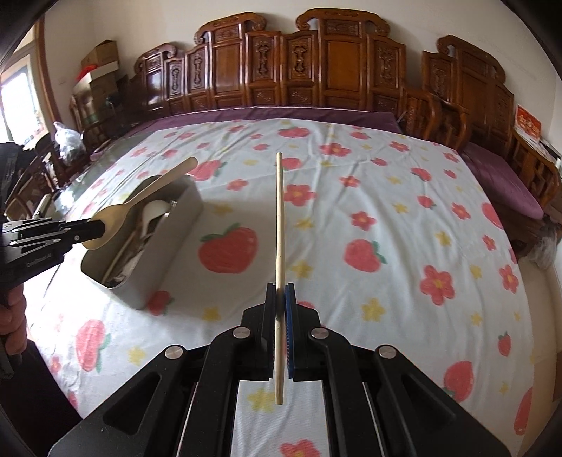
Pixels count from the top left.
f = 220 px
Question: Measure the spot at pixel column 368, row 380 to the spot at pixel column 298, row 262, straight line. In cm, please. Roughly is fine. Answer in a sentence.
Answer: The real-world distance between the spot at pixel column 368, row 380 and the spot at pixel column 298, row 262 is approximately 19 cm.

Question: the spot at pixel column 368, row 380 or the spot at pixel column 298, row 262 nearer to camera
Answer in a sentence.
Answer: Comparing the spot at pixel column 368, row 380 and the spot at pixel column 298, row 262, the smaller distance from the camera belongs to the spot at pixel column 368, row 380.

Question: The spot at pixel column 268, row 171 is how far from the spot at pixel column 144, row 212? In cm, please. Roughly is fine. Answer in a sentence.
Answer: Going straight from the spot at pixel column 144, row 212 to the spot at pixel column 268, row 171 covers 23 cm.

